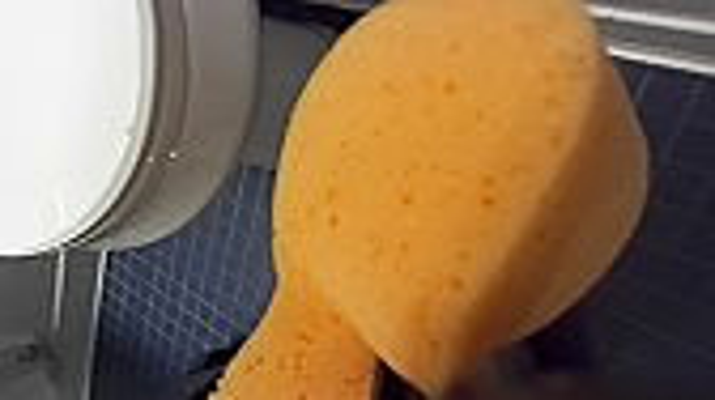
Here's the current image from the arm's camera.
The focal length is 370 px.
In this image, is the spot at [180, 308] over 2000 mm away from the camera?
No
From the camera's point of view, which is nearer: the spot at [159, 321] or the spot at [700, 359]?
The spot at [700, 359]
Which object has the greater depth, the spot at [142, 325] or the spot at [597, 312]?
The spot at [142, 325]
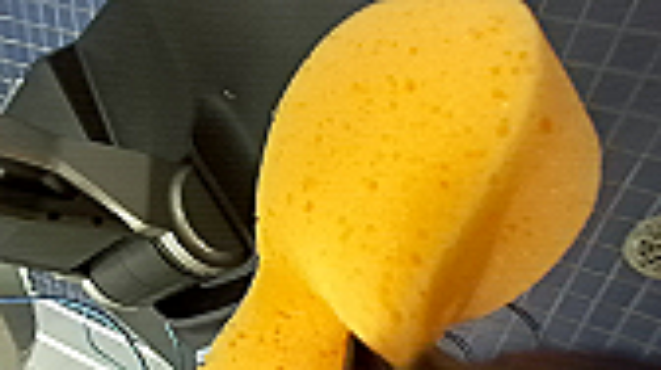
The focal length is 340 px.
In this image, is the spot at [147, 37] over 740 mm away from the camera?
No
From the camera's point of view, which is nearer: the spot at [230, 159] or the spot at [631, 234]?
The spot at [230, 159]
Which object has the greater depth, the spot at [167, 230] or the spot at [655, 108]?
The spot at [655, 108]
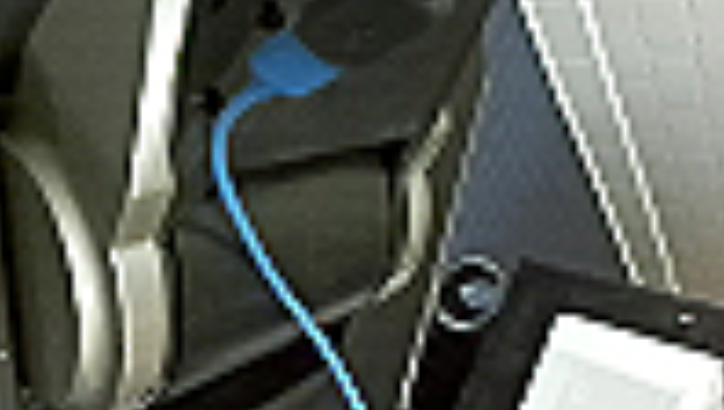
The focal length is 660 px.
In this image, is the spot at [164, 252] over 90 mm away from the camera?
Yes
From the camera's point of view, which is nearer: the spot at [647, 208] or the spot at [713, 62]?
The spot at [713, 62]
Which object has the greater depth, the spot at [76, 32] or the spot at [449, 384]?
The spot at [449, 384]
